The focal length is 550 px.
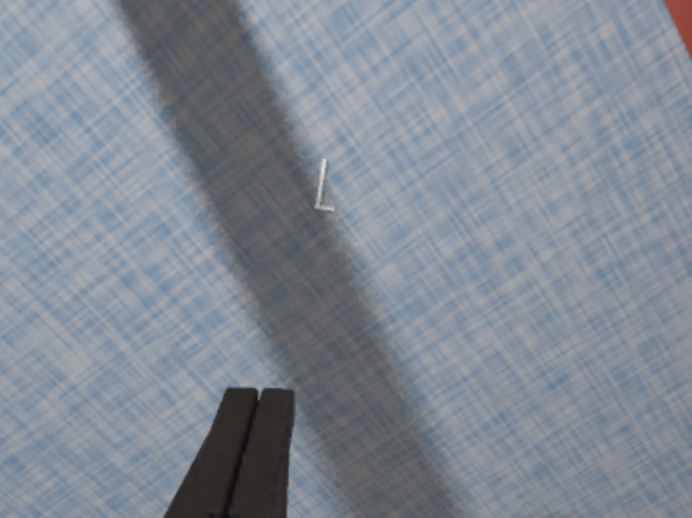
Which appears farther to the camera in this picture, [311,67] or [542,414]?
[542,414]

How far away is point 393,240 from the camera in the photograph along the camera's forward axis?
0.397m

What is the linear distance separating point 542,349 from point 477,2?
0.844 ft

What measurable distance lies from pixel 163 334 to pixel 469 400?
247 mm

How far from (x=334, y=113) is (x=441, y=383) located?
22.4 cm

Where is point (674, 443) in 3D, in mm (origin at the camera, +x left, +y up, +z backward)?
(-279, -157, -457)

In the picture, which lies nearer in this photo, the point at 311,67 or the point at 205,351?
the point at 311,67

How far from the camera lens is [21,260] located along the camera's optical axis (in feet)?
1.302

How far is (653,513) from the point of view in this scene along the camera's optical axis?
1.575ft

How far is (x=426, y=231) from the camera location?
396 mm

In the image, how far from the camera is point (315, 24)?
35.3 cm

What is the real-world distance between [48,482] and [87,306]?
167 millimetres

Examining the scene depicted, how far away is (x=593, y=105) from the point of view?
14.60 inches

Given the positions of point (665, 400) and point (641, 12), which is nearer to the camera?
point (641, 12)

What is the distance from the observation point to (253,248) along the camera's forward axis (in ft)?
1.304

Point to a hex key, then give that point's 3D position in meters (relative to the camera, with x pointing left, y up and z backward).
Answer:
(320, 188), at (0.018, 0.048, -0.381)

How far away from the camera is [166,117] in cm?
36.8

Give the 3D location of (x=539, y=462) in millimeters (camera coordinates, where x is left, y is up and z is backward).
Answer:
(-165, -174, -460)
